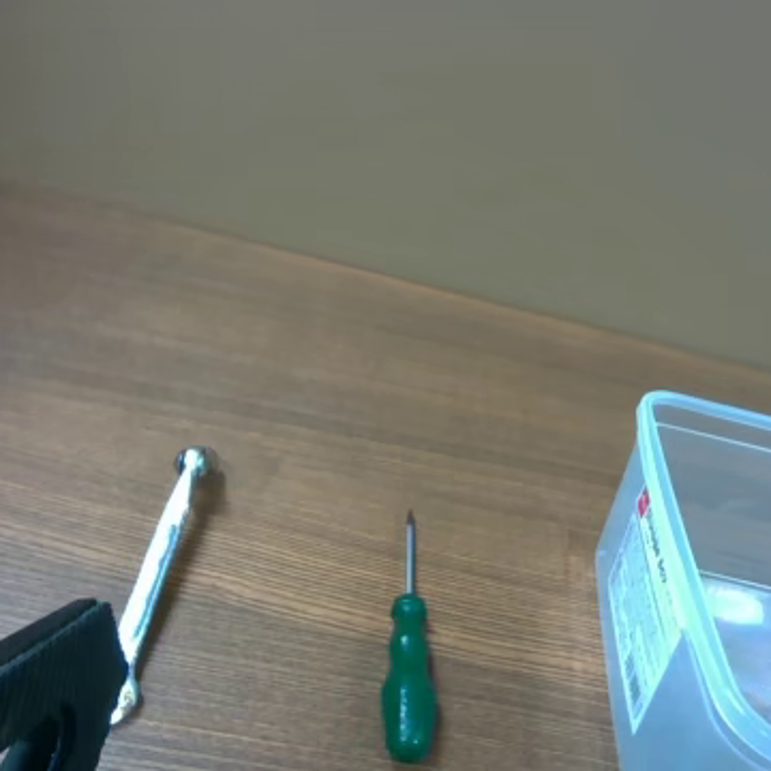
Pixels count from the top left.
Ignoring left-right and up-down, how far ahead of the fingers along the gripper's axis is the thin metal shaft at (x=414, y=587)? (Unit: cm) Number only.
17.7

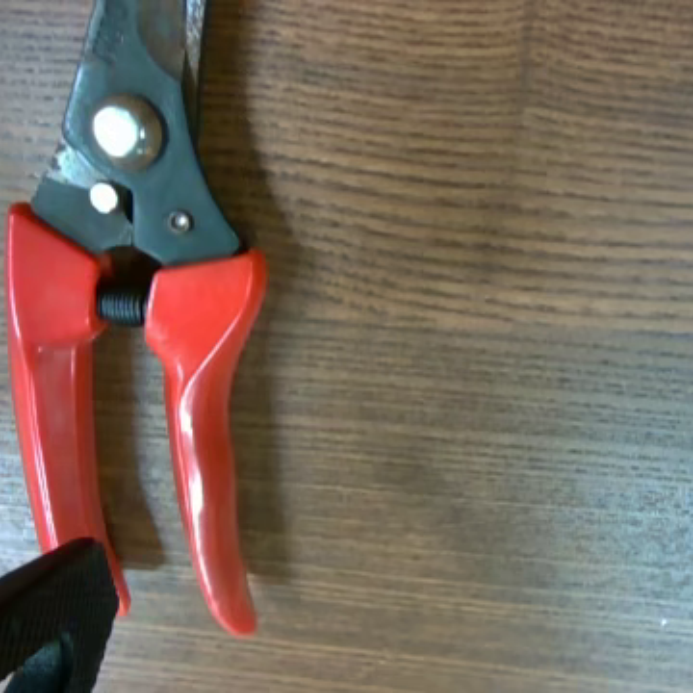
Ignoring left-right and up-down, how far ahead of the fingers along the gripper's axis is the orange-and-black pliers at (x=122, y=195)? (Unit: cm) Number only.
4.8

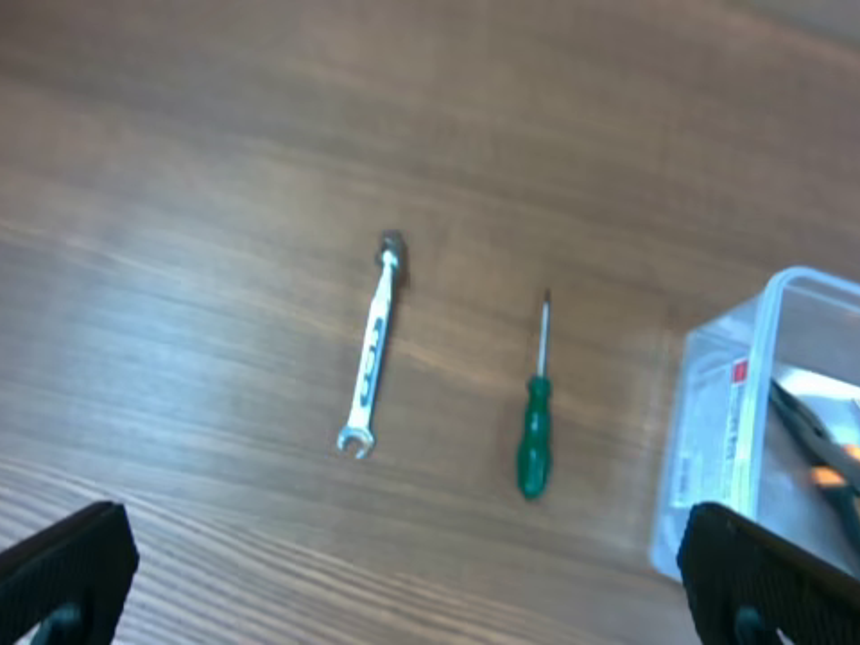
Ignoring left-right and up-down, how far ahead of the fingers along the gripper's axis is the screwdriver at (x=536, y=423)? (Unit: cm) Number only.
22.3

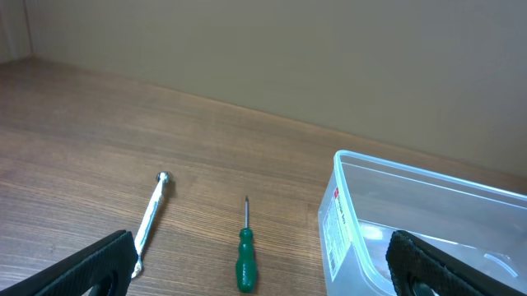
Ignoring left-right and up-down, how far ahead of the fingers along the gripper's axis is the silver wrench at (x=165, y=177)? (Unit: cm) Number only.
21.5

